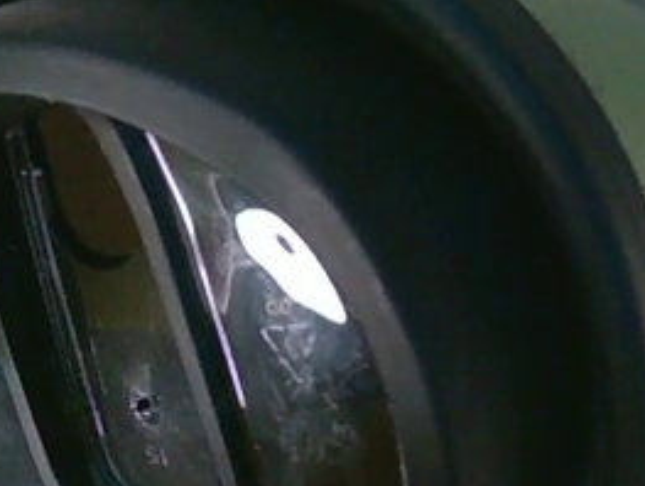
viewer distance to the point at column 621, row 231:
2.7 inches
the point at column 545, row 249 / the lid at pixel column 489, row 359 distance:
0.4 inches
distance from camera to the lid at pixel column 489, row 359:
2.6 inches
deeper object, the point at column 545, row 249 vs the point at column 72, row 327:
the point at column 72, row 327
d_depth(the point at column 79, row 185, the point at column 258, row 94):
0.9 inches
true distance the point at column 72, row 327 to the point at column 258, row 94:
1.5 inches
camera range to the point at column 437, row 438:
2.5 inches
the point at column 263, row 23 depth estimate:
2.9 inches
